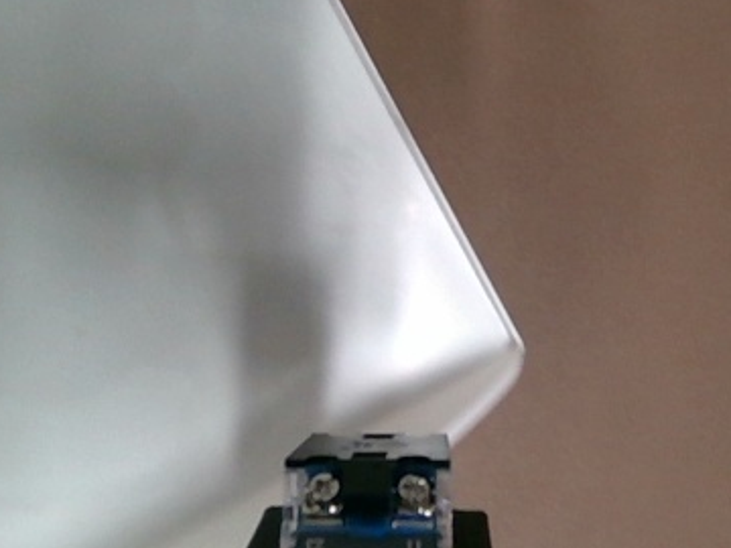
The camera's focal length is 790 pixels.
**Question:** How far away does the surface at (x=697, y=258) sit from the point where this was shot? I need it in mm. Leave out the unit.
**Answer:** 358

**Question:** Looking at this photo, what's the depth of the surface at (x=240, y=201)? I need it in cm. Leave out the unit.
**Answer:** 27.7

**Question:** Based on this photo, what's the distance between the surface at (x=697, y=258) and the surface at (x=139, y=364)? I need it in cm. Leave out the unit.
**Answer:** 25.0

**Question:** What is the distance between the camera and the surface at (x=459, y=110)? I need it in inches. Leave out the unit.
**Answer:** 13.7

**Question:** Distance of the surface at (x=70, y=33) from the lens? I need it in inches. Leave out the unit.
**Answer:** 10.6

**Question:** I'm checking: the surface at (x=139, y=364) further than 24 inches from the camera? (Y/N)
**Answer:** N

